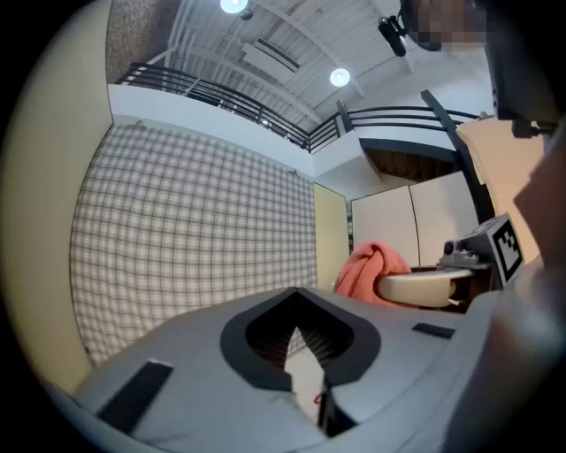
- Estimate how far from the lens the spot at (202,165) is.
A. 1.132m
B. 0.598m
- B
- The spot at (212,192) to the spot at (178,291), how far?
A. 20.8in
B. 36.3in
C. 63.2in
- A
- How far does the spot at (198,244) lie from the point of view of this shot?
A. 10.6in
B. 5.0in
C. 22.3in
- C
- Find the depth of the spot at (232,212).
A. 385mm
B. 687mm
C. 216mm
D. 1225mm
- B
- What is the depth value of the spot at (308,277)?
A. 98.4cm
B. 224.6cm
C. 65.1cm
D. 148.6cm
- A
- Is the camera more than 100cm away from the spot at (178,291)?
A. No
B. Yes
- A
